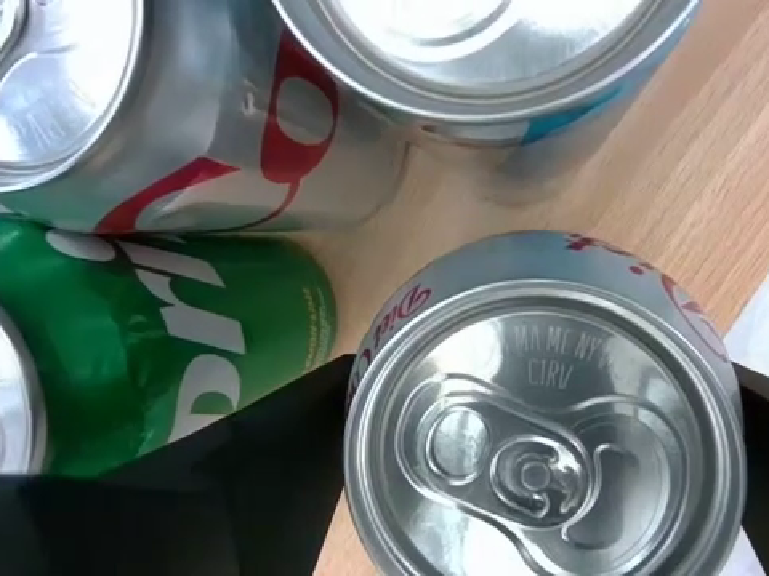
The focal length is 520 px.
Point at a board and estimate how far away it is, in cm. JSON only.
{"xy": [764, 176], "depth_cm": 17.5}
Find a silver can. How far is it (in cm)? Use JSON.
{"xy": [543, 432], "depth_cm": 6.9}
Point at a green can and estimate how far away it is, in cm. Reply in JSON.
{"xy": [172, 346], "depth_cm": 10.1}
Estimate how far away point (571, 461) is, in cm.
6.8
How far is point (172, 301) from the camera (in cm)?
10.5
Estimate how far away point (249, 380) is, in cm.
12.8
